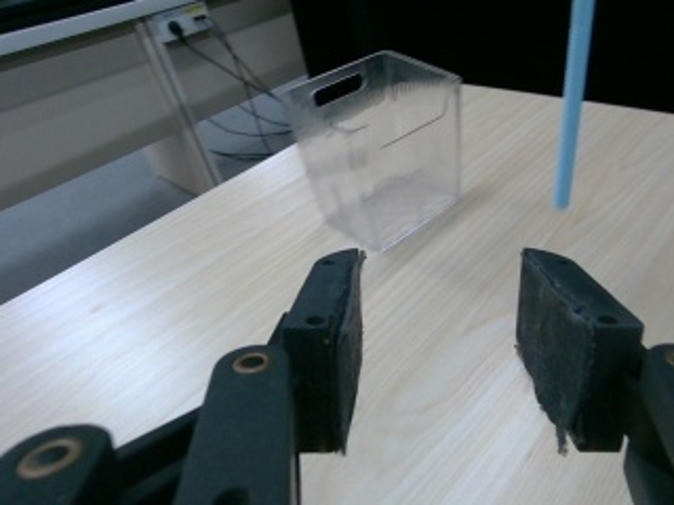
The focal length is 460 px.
**How about the container, does it exceed 20 cm across? (Y/N)**
N

